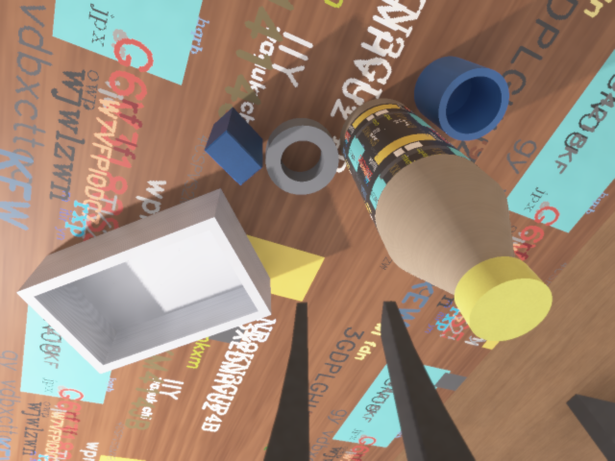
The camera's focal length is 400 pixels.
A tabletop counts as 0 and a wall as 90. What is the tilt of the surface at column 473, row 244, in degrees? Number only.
66

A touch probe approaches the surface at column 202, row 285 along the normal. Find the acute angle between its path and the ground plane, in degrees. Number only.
90

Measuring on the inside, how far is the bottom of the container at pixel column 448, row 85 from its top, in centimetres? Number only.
4

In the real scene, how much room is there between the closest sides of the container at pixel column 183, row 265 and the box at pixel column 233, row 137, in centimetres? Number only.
3

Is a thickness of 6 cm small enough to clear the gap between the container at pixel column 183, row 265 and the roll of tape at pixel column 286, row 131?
No.

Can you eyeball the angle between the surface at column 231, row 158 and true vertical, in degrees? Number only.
90

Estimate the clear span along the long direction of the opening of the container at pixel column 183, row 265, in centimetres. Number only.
14

